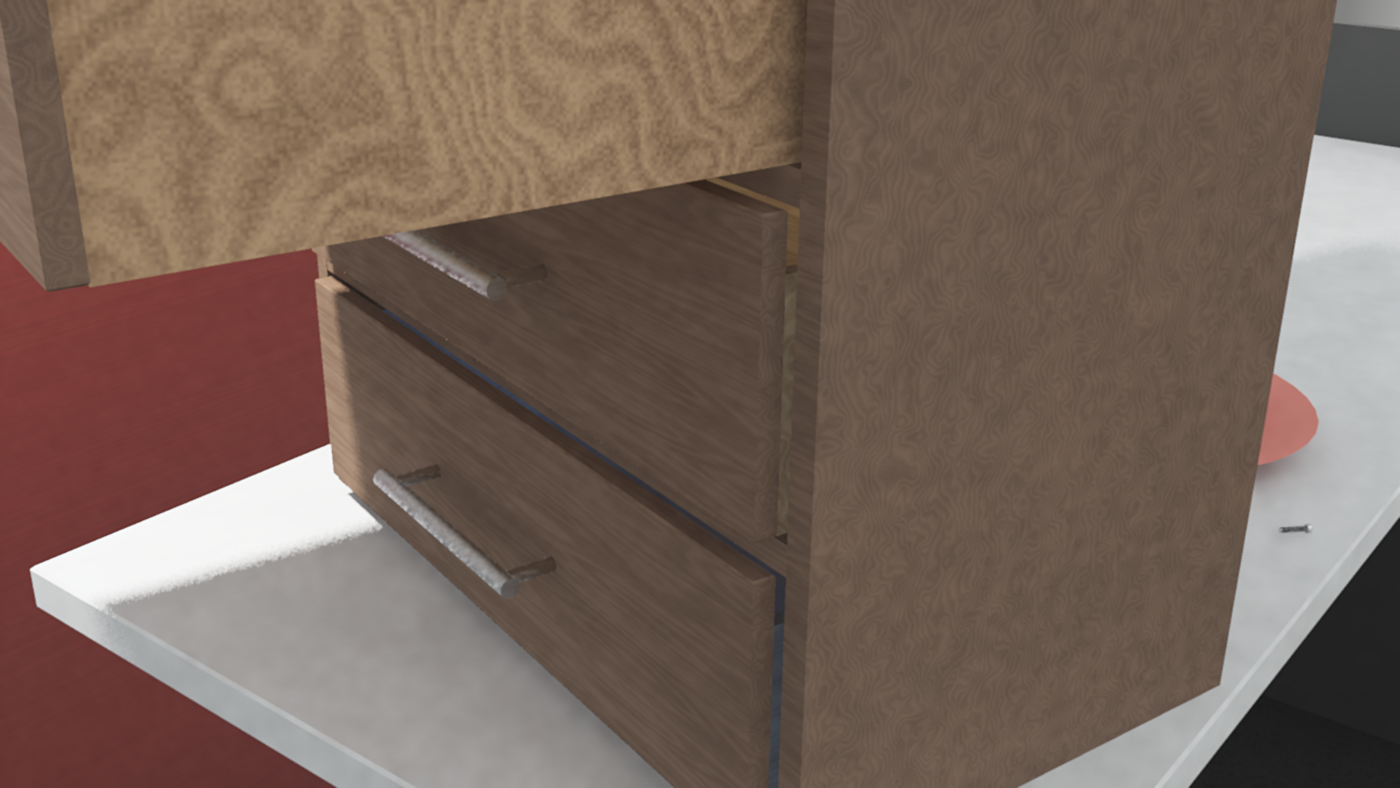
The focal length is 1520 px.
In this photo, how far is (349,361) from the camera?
95.7cm

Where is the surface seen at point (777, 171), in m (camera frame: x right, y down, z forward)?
(0.029, -0.084, 0.572)

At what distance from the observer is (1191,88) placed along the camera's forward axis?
2.139ft

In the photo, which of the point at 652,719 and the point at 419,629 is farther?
the point at 419,629

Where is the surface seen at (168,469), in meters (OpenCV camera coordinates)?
(-0.500, 0.071, 1.432)

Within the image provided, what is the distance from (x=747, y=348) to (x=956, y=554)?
0.479ft

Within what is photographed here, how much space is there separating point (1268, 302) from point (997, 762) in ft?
0.850

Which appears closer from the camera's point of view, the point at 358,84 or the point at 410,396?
the point at 358,84

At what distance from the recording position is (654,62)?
518 millimetres

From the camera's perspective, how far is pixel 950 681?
0.691m

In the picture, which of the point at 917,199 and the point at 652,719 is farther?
the point at 652,719

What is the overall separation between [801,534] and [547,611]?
22.9 centimetres

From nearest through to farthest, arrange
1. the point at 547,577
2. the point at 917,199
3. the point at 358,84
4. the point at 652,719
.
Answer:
the point at 358,84 < the point at 917,199 < the point at 652,719 < the point at 547,577

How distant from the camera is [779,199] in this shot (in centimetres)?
57.5

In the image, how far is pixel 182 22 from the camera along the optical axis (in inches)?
16.67

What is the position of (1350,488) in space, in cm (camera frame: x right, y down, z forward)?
(45.4, 6.6, 106.2)

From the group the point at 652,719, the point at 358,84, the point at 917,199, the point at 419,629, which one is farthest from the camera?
the point at 419,629

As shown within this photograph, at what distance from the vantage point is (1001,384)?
0.643 m

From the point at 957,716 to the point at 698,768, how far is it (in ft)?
0.400

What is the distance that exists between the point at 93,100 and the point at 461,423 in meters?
0.431

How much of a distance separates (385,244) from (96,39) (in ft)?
1.497

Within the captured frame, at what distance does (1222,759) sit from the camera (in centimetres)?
218.8

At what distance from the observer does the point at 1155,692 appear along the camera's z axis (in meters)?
0.799
